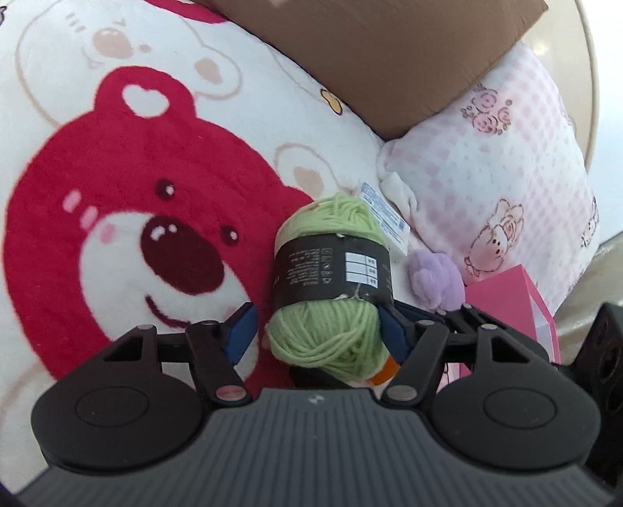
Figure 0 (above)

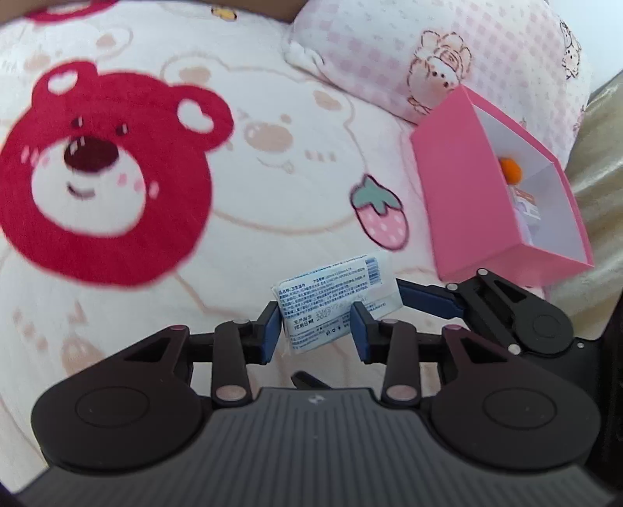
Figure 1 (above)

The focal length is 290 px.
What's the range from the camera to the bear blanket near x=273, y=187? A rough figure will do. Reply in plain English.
It's 25 cm away.

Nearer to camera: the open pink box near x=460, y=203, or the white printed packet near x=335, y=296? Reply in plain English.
That would be the white printed packet.

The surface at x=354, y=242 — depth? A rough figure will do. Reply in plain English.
Maybe 26 cm.

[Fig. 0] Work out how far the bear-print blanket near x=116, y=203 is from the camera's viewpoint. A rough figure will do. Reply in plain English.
13 cm or so.

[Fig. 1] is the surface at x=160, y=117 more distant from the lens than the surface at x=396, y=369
yes

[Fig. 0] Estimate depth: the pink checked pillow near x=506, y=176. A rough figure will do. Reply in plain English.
Maybe 35 cm.

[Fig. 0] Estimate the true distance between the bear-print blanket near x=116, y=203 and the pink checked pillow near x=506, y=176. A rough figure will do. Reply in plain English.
My estimate is 45 cm.

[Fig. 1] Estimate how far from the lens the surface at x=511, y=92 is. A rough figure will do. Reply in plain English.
Approximately 36 cm.

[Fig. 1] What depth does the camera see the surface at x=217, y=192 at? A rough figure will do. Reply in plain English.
That's 22 cm.

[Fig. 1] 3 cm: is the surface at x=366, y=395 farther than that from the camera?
yes

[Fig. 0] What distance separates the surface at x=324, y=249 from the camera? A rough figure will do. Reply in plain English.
Close to 14 cm.

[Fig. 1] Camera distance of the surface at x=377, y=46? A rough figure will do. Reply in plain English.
Depth: 30 cm.

